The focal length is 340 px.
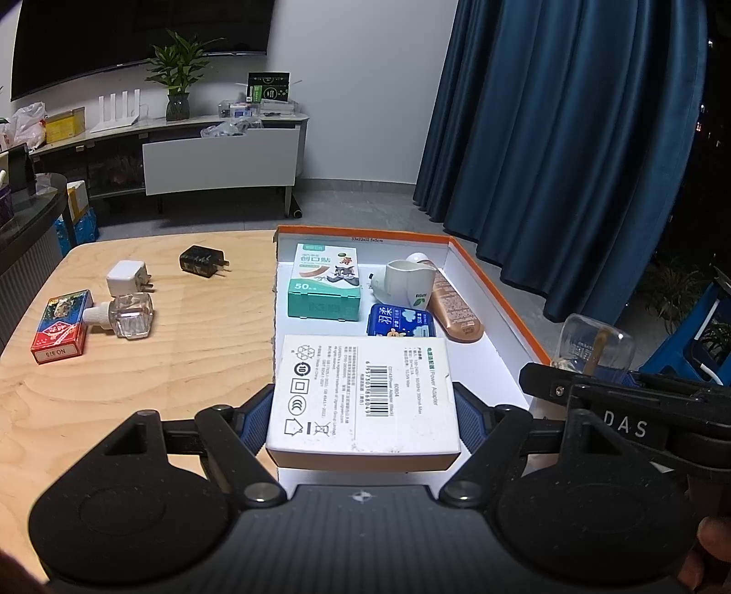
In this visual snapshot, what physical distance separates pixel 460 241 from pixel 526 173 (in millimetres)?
488

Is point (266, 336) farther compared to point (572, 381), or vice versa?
point (266, 336)

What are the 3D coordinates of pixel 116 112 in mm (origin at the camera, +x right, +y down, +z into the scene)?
(-1177, -952, 1075)

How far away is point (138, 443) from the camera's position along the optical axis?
76 mm

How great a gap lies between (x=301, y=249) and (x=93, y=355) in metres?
0.256

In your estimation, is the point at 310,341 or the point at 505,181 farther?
the point at 505,181

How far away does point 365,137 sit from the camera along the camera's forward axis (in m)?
1.674

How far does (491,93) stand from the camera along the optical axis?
46.71 inches

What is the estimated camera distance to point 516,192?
1238 mm

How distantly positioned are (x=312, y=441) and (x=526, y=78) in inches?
59.42

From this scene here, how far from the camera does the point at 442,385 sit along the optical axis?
0.139 m

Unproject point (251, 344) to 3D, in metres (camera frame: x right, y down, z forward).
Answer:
(-0.106, 0.028, 0.304)

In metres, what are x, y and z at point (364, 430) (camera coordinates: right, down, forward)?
(0.000, 0.045, 0.125)

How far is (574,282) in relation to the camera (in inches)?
41.27

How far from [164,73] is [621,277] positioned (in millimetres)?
1847

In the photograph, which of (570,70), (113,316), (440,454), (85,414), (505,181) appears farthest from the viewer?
(505,181)

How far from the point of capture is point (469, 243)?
5.145 ft

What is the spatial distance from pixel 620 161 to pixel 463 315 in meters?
0.936

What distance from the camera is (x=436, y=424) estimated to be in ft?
0.413

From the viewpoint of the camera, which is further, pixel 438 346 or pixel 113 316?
pixel 113 316

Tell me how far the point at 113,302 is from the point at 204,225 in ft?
3.893

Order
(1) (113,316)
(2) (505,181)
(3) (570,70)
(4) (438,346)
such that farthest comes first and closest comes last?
(2) (505,181) → (3) (570,70) → (1) (113,316) → (4) (438,346)

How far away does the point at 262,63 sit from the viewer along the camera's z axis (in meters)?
1.262
